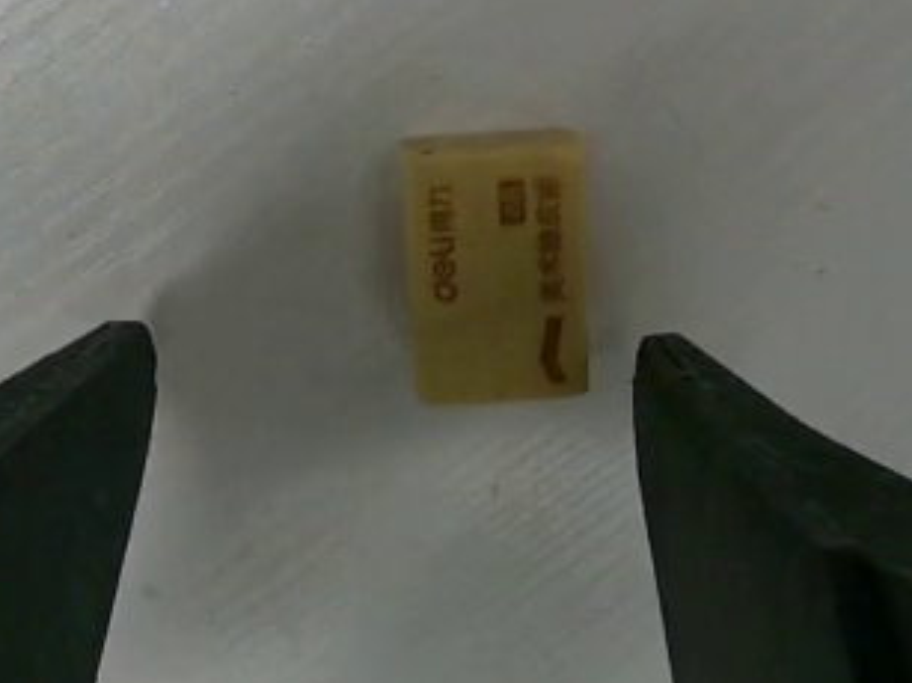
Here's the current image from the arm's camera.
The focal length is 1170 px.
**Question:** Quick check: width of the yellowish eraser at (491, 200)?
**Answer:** 21 mm

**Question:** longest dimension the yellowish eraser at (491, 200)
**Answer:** 33 mm

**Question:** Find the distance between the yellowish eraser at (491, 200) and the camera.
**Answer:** 138 mm

